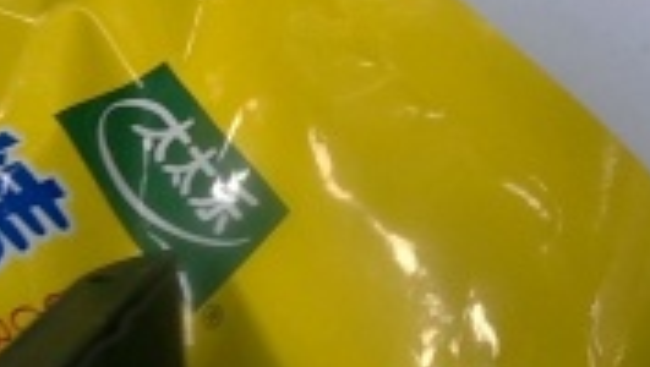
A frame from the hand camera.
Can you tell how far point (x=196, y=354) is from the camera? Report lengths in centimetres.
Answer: roughly 8.7 cm
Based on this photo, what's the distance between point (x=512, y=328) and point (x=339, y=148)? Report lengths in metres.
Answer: roughly 0.027 m
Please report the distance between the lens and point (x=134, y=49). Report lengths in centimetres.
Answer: roughly 9.9 cm
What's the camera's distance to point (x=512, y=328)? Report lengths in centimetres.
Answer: roughly 8.0 cm
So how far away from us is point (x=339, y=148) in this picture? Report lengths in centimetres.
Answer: roughly 9.0 cm
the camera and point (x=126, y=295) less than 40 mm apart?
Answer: nope
